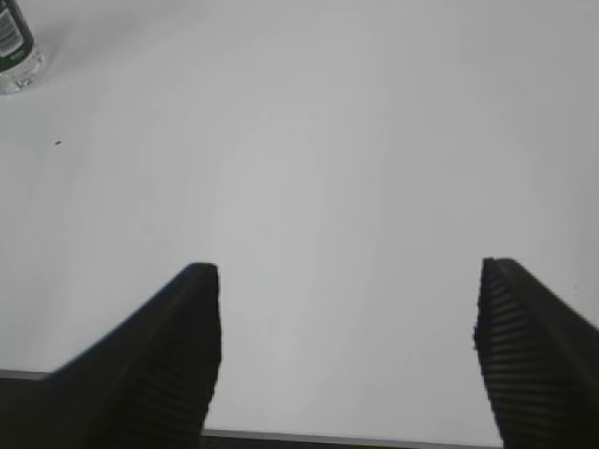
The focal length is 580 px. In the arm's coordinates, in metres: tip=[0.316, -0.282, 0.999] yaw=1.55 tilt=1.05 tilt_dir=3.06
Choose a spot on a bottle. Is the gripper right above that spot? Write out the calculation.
Bottle: at (1, 32)
Where the gripper would land: below the image
Gap right in the image ≈ -0.223 m
Gap up in the image ≈ 0.281 m
Image right, in the arm's axes = (cos(yaw), sin(yaw)) = (cos(1.55), sin(1.55)) = (0.021, 1.000)
Image up, in the arm's axes = (-sin(yaw), cos(yaw)) = (-1.000, 0.021)
Move = gap right × image right + gap up × image up = -0.223 × (0.021, 1.000) + 0.281 × (-1.000, 0.021) = (-0.286, -0.217) m
New position = tip + move = (0.316, -0.282) + (-0.286, -0.217) = (0.030, -0.499) m
Length of the move = √((-0.286)² + (-0.217)²) = 0.359 m
Lined up (within 0.02 m)? 0.359 ≥ 0.02, so no
